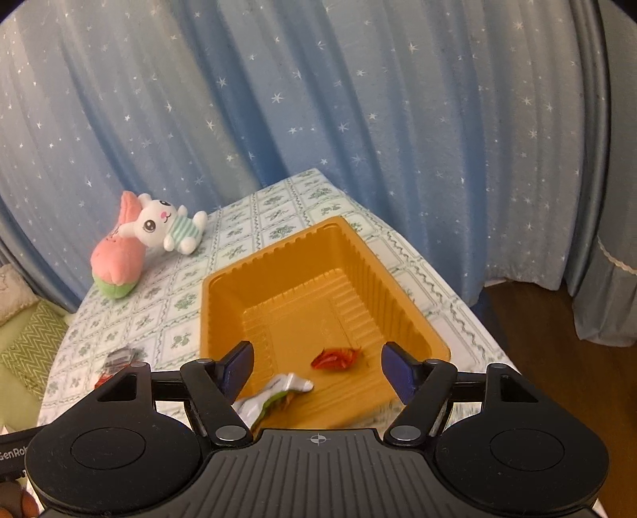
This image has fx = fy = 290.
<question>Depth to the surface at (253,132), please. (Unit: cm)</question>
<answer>Approximately 75 centimetres</answer>
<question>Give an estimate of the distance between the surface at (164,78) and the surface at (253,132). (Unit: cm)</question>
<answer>Approximately 30 centimetres</answer>
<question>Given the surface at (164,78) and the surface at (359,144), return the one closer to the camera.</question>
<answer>The surface at (164,78)</answer>
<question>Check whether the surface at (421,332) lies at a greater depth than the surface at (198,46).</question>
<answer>No</answer>
